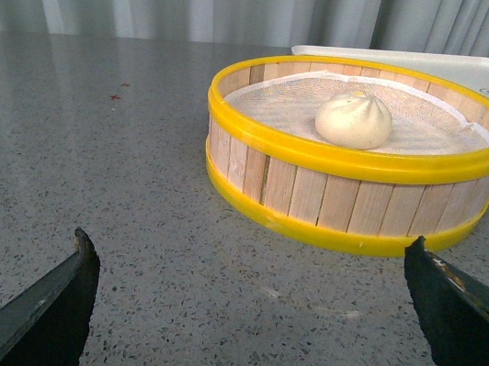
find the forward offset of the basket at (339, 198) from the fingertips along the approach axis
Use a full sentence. Moving straight along its axis, the tool tip reaches the level of the basket after 9.5 cm.
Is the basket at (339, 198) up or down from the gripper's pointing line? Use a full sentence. For pointing at the basket at (339, 198), the required vertical shift in the gripper's frame is down.
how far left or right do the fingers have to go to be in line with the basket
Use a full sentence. The left/right displacement of the basket relative to the tool tip is 6.1 cm to the right.
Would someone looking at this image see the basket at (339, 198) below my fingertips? No.
